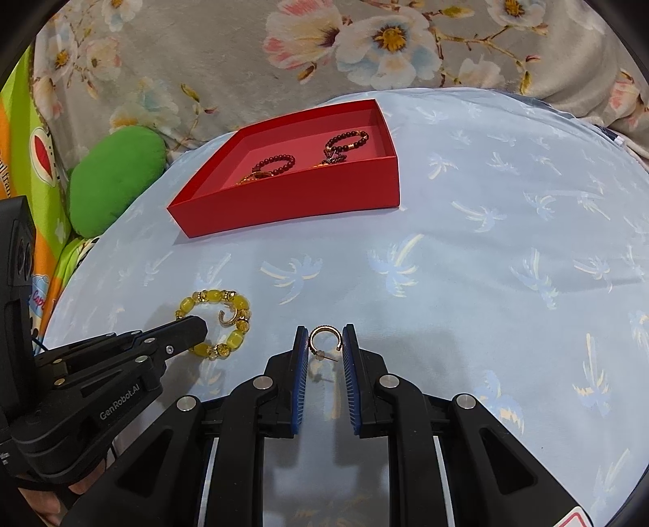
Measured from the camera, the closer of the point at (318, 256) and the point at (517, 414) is the point at (517, 414).
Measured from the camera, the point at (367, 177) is 7.5 in away.
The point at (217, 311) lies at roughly 7.3 in from the camera.
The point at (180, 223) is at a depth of 9.7 in.
